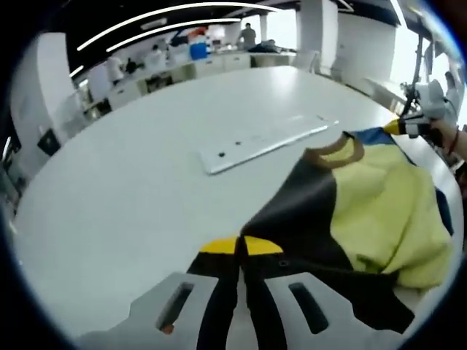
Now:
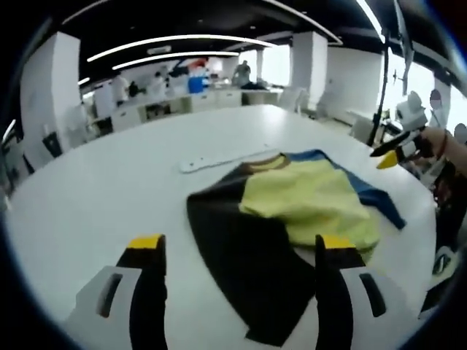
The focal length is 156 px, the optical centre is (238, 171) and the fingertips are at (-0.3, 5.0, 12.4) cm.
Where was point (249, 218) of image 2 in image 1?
[366, 276]
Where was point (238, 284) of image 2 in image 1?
out of view
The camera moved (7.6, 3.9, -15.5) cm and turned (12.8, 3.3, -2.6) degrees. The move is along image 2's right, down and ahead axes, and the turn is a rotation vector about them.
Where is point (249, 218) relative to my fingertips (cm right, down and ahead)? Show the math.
Match in image 1: (366, 276)
Lens distortion: too large to triangulate
Depth by eye ≈ 20.2 cm
Right of the camera = (x - centre x) · depth / focal length = (249 - 238) · 20.2 / 156 = 1.4 cm
Down from the camera = (y - centre y) · depth / focal length = (218 - 171) · 20.2 / 156 = 6.1 cm
Offset = (right, down, depth) - fingertips = (1.4, 6.1, 20.2) - (-0.3, 5.0, 12.4) = (1.7, 1.1, 7.8) cm
Would closing now pinch that exact spot? no
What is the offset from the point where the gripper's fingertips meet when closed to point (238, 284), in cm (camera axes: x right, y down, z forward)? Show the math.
Match in image 1: out of view, so can't triangulate
Depth by eye ≈ 14.5 cm
Right of the camera ≈ -0.1 cm
Down from the camera ≈ 13.1 cm
Offset = (right, down, depth) - fingertips = (-0.1, 13.1, 14.5) - (-0.3, 5.0, 12.4) = (0.2, 8.1, 2.1) cm
Would closing now pinch that exact spot? no
